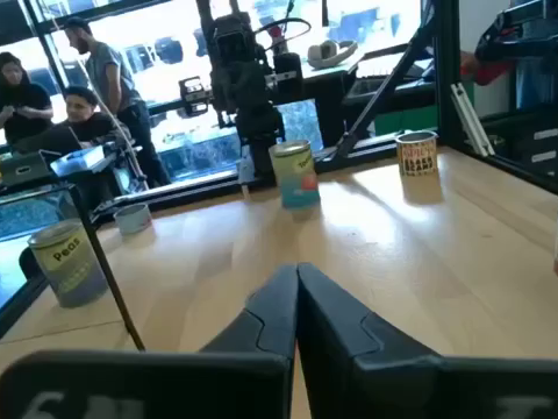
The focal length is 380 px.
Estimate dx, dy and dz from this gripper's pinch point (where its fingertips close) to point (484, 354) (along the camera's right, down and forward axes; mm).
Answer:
(150, 88, 178)

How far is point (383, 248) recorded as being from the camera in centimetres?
45.1

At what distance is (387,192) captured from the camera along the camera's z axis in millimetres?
599

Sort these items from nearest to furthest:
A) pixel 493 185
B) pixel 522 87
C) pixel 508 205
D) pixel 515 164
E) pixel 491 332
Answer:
pixel 491 332
pixel 508 205
pixel 493 185
pixel 515 164
pixel 522 87

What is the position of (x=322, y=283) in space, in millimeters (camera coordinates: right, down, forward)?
(10, 18, 90)

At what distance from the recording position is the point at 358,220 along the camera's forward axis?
53.0 cm

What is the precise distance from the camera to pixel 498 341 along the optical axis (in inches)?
11.69

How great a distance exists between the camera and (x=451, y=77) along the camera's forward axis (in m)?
0.706

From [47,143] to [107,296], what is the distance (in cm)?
213.0

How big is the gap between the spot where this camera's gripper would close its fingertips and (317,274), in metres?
0.014

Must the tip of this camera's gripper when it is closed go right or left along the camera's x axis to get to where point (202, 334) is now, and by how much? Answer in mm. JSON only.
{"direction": "left", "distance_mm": 80}

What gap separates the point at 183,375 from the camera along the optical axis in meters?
0.035

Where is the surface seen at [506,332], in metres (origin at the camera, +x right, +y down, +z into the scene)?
(0.179, 0.097, 0.304)

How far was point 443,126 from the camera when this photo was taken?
0.747m

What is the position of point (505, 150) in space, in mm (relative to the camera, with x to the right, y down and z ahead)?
(461, -120, 792)

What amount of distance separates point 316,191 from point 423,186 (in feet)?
0.536

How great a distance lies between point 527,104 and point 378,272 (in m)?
0.652

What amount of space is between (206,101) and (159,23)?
228.8 cm

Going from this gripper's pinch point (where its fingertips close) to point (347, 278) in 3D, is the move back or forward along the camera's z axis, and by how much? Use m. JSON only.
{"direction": "forward", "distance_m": 0.300}

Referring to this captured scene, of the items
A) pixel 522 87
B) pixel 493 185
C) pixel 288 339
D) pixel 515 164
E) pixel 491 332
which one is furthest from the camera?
pixel 522 87

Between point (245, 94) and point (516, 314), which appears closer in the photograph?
point (516, 314)

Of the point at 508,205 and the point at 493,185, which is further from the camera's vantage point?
the point at 493,185

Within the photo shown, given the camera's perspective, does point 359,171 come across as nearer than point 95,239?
No

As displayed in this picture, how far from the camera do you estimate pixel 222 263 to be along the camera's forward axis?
1.618ft

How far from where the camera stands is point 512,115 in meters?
0.783

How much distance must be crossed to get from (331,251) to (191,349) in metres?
0.204

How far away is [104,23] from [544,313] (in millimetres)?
2864
